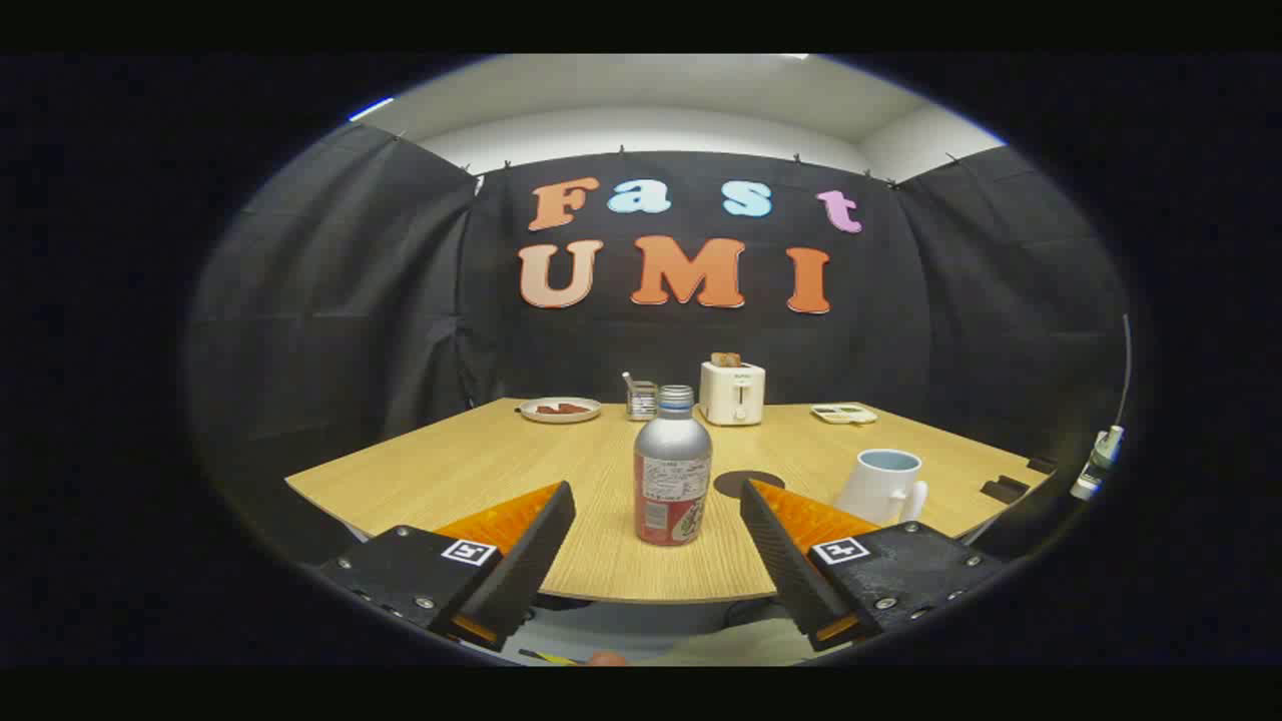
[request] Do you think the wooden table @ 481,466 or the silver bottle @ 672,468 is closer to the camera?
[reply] The silver bottle.
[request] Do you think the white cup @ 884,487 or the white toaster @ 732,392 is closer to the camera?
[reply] The white cup.
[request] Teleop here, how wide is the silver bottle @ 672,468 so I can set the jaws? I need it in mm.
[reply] 58 millimeters.
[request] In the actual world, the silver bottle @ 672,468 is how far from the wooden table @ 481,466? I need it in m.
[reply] 0.340 meters.
